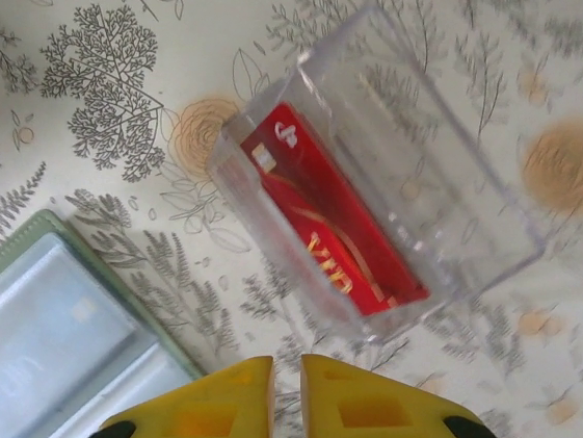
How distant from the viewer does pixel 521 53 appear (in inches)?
7.75

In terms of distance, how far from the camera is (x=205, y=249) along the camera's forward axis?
196 mm

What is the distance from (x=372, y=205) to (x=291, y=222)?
3.6cm

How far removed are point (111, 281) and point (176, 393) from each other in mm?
138

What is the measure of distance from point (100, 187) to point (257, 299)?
93mm

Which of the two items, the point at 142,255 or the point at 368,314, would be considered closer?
the point at 368,314

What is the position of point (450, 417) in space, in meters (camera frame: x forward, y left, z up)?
(0.063, -0.025, -0.031)

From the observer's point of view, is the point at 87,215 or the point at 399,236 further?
the point at 87,215

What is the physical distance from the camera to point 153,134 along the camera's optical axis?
194mm

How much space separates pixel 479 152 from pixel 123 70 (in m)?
0.177

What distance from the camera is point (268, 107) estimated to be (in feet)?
0.515

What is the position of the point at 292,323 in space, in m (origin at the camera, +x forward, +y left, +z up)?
(0.199, 0.000, -0.051)

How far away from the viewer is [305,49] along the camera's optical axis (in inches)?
7.66

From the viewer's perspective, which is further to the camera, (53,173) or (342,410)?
(53,173)

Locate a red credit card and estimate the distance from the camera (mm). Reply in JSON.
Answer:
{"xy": [327, 241], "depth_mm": 165}

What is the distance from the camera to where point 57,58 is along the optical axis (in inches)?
7.53

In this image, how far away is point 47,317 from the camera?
0.185 meters

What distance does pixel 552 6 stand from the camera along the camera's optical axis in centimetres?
19.6
